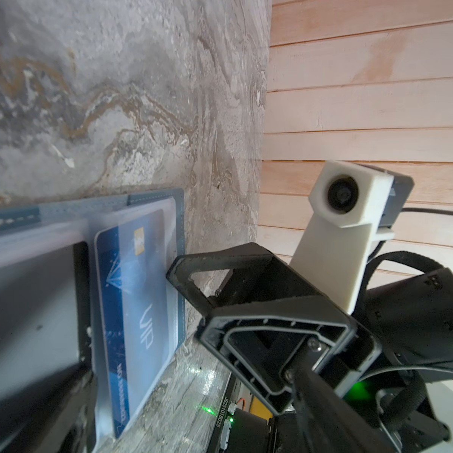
The along-axis distance from the fingertips to the dark blue credit card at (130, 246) works out to 1.3 inches.
The TCP must translate sideways to align with the dark blue credit card, by 1.0 inches left.
In the gripper frame, the vertical correction needed to align with the dark blue credit card is 1.4 inches up.
